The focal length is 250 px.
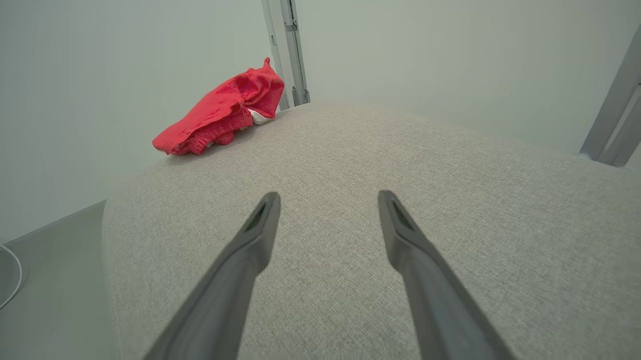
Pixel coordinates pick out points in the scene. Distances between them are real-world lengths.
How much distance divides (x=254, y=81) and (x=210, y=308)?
0.445 m

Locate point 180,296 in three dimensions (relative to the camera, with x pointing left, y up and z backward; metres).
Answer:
(0.117, -0.098, -0.205)

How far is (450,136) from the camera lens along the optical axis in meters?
0.341

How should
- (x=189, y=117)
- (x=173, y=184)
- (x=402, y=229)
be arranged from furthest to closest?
(x=189, y=117)
(x=173, y=184)
(x=402, y=229)

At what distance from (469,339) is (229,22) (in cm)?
112.9

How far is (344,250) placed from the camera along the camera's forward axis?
0.204m

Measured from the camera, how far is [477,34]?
554mm

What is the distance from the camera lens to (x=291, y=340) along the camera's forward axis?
0.159 m

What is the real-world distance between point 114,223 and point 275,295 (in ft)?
0.897

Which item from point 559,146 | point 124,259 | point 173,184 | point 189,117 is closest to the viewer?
point 124,259

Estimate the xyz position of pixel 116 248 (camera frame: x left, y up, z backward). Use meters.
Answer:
(0.235, -0.080, -0.279)

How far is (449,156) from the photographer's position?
0.960 feet

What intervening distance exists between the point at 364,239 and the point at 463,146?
200 millimetres

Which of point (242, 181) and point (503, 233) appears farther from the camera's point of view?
point (242, 181)

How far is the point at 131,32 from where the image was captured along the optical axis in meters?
0.760

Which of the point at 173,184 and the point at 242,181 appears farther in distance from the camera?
the point at 173,184

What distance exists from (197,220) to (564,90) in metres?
0.699

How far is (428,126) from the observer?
0.382 metres

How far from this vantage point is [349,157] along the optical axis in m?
0.321

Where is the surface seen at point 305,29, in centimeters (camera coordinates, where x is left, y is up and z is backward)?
(5.9, 61.3, -100.2)

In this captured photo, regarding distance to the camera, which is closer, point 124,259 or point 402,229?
point 402,229

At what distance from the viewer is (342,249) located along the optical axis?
8.07 inches

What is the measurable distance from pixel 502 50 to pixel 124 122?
113.4 cm
